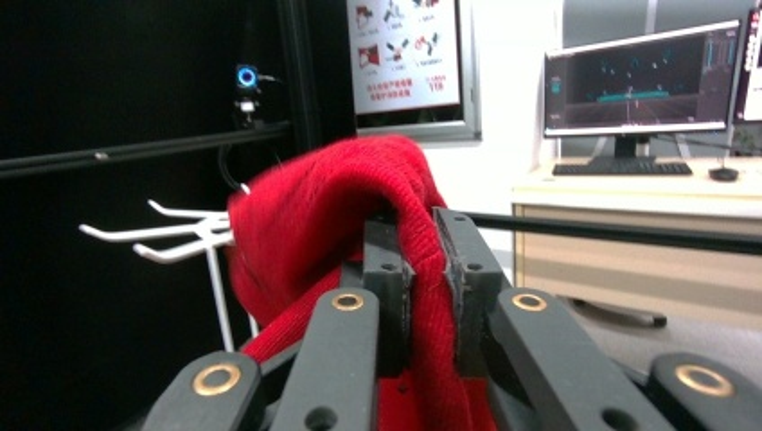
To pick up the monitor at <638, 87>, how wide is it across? Close to 0.37 m.
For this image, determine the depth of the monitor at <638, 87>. The depth is 1.46 m.
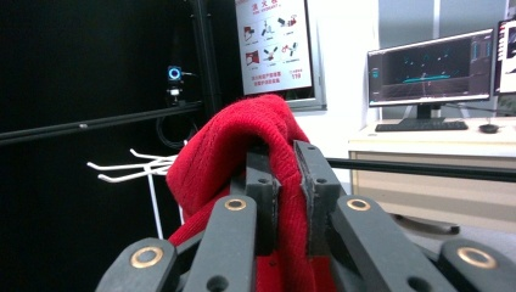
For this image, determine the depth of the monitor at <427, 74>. The depth is 1.51 m.
